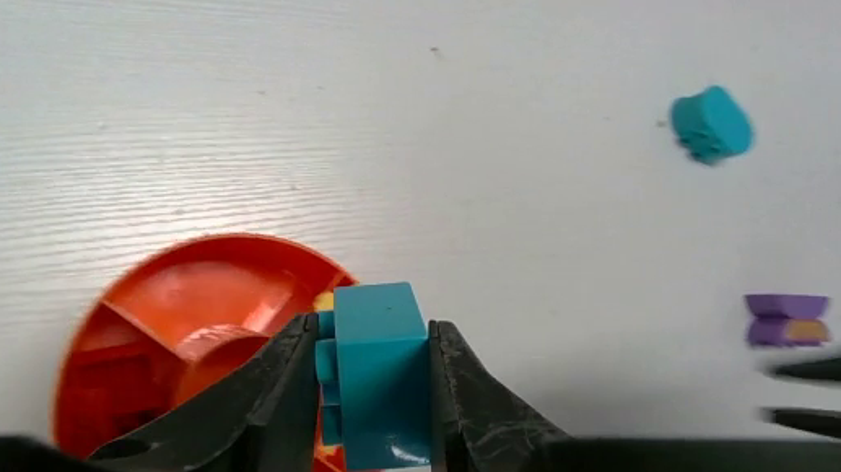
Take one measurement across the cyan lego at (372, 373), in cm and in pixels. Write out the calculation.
Physical span ≈ 4.1 cm
Opposite edges: (368, 285), (377, 468)
Span in pixels = √((377 - 368)² + (468 - 285)²) = 183 px
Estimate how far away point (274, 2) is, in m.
0.393
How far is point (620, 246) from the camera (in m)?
0.490
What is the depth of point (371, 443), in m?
0.135
